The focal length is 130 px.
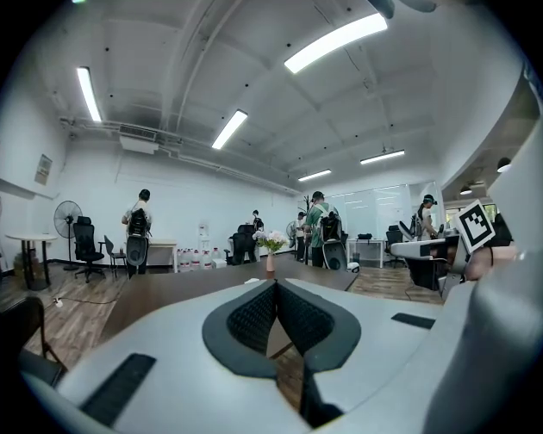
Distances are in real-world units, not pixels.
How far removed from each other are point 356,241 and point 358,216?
115.1 cm

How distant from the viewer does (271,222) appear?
4848 mm

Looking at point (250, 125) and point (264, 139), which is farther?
point (264, 139)

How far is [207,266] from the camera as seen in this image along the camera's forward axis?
2.62 meters

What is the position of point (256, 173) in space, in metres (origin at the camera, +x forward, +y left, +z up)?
(4.474, 0.538, 1.547)

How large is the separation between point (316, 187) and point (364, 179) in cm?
188.1

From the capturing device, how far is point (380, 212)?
11.278ft

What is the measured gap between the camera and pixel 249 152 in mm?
4103

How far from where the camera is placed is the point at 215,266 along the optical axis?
2.62 metres

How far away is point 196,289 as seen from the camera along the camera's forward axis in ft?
1.76

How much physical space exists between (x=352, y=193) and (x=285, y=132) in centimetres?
305.7

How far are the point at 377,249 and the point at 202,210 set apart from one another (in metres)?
5.23

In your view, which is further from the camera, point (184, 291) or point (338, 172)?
point (338, 172)

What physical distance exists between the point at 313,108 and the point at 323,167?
110.29 inches

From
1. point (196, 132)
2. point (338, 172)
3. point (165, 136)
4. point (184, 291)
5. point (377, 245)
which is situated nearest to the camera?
point (184, 291)

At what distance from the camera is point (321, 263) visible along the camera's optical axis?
166.7 cm

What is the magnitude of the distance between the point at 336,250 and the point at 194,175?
12.018 ft

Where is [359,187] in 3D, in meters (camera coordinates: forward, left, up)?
(3.972, -3.080, 1.037)

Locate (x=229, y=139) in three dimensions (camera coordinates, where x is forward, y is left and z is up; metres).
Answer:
(3.339, 1.211, 2.249)

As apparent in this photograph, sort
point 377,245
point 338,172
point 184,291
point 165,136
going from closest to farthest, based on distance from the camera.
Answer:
point 184,291 < point 165,136 < point 377,245 < point 338,172

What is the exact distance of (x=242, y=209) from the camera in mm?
4066

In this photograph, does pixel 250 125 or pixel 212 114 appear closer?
pixel 212 114

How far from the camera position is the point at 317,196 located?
1.81 m
